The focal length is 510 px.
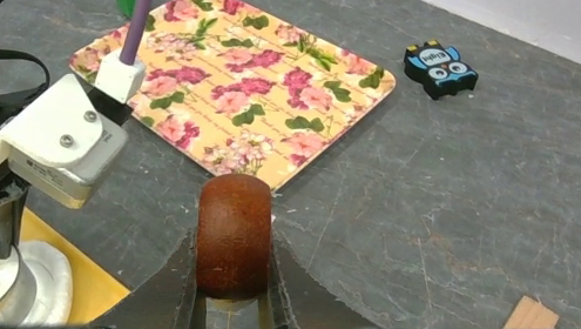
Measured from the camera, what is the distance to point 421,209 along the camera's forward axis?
42.8cm

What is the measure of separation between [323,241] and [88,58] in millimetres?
340

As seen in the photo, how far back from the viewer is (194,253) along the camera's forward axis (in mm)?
113

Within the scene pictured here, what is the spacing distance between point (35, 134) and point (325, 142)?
0.978 ft

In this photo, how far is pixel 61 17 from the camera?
0.618m

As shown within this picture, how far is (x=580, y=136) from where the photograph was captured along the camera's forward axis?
0.491m

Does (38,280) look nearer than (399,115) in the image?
Yes

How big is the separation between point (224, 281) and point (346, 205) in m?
0.334

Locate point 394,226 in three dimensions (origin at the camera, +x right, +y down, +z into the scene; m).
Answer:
(0.083, 0.050, 0.416)

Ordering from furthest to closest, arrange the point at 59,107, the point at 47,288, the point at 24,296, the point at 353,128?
the point at 353,128
the point at 47,288
the point at 24,296
the point at 59,107

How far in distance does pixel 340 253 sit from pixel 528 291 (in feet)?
0.445

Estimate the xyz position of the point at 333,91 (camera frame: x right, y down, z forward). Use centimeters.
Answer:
(4.2, -7.3, 52.1)

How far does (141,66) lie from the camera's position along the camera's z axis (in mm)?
241

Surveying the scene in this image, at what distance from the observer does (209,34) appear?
0.586 m

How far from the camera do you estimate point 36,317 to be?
0.330m

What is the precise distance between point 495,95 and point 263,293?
1.572 feet

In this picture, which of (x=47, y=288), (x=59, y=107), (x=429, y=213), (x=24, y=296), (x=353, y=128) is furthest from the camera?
(x=353, y=128)

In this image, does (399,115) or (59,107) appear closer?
(59,107)

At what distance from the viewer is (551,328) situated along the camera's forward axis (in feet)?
1.140

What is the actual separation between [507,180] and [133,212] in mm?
320

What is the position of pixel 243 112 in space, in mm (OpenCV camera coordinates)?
(-47, -51, 496)

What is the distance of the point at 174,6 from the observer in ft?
2.012
